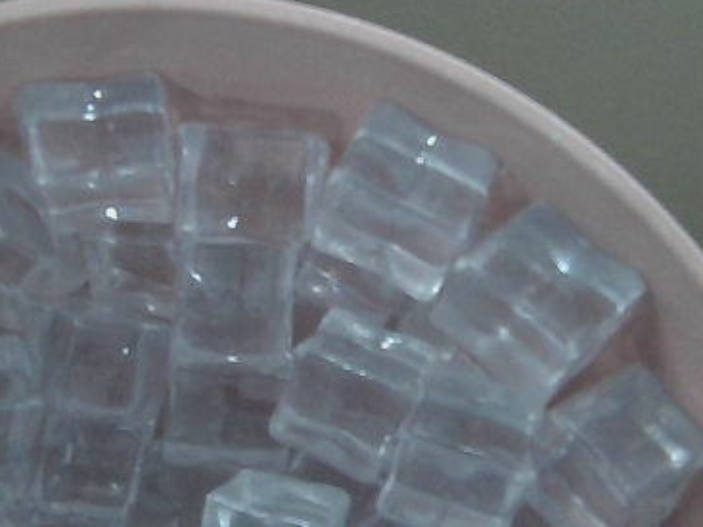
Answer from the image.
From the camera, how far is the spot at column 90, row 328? 16.4 centimeters
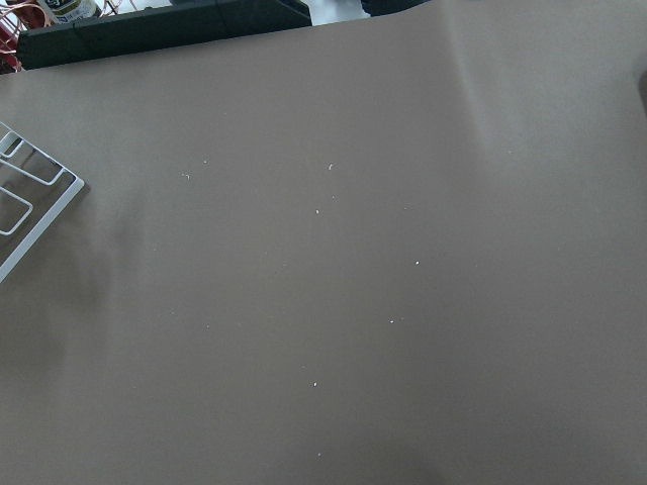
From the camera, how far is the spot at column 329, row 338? 45.7 centimeters
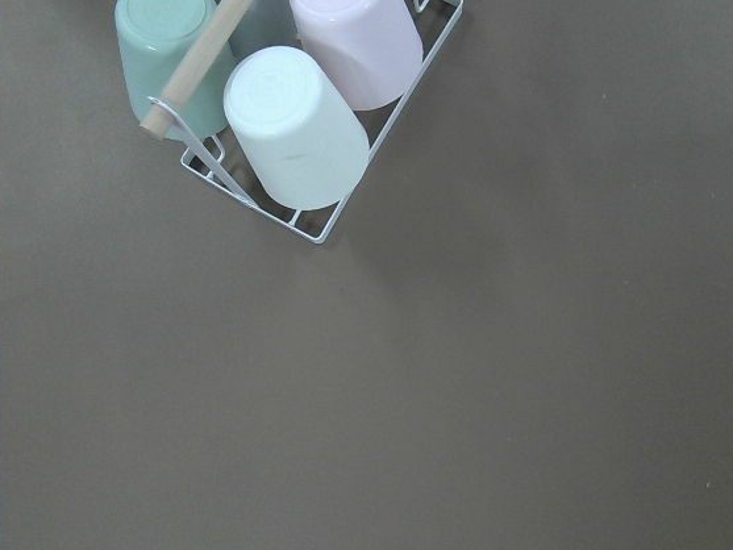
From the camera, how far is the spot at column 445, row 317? 45.5 centimeters
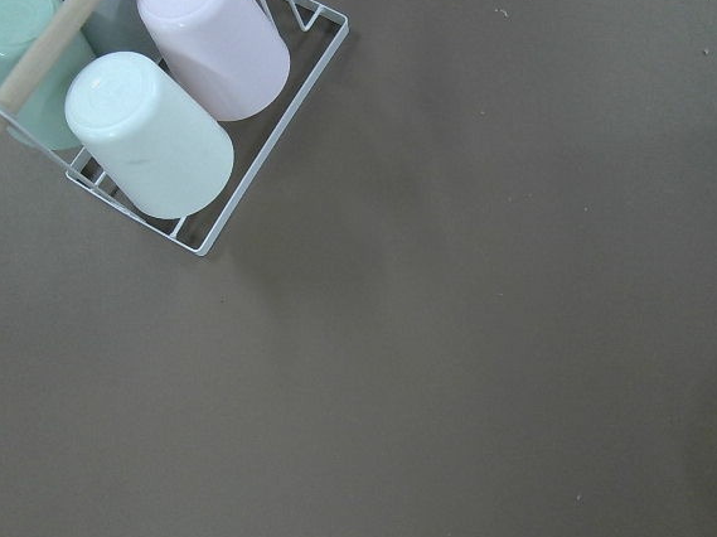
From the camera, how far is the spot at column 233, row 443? 41.9 centimeters
